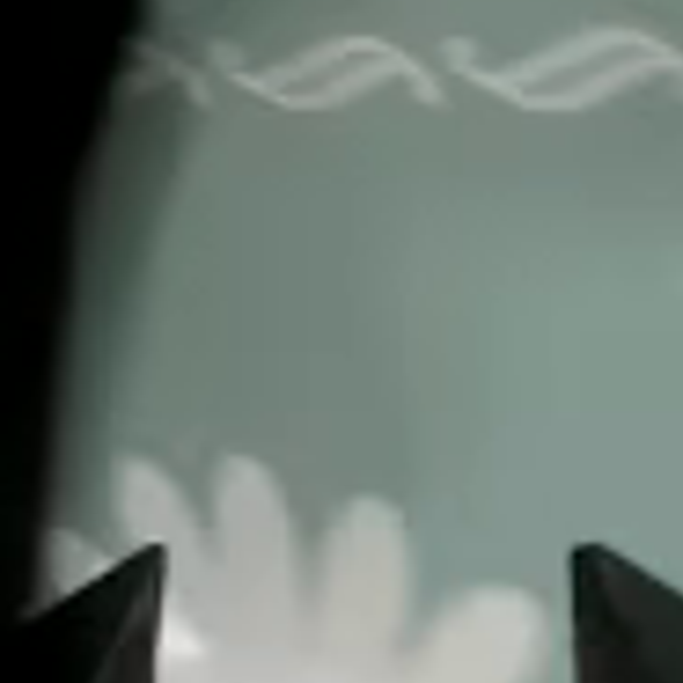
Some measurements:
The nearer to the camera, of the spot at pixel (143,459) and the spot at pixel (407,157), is the spot at pixel (407,157).
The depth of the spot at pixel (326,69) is 22.3 centimeters.
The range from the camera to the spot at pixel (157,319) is 25.1 centimeters.
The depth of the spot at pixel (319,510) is 24.6 centimeters.
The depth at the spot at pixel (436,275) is 22.4 centimeters.
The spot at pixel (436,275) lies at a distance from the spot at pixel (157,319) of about 4.9 centimeters.
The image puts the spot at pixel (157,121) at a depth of 24.0 centimeters.
